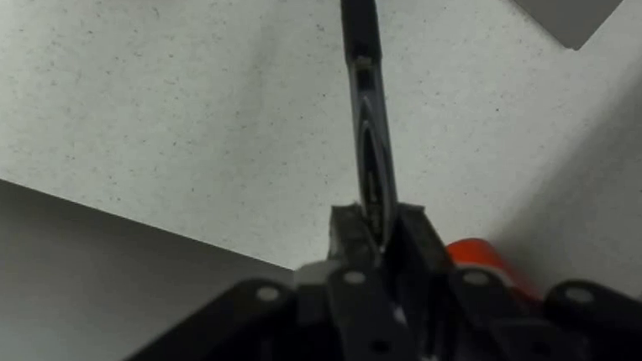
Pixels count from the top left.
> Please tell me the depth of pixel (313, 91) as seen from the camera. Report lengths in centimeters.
41.4
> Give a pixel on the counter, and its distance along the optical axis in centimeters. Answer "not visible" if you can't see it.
(58, 62), 34.0cm
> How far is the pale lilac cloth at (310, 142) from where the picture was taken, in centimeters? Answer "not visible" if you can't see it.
not visible
